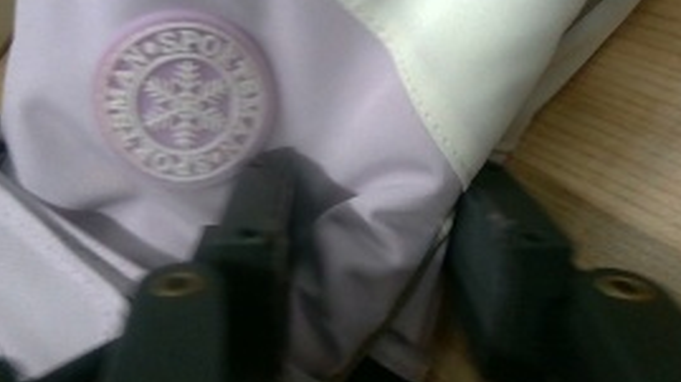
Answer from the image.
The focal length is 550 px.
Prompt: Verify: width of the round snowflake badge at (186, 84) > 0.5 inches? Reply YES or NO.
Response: YES

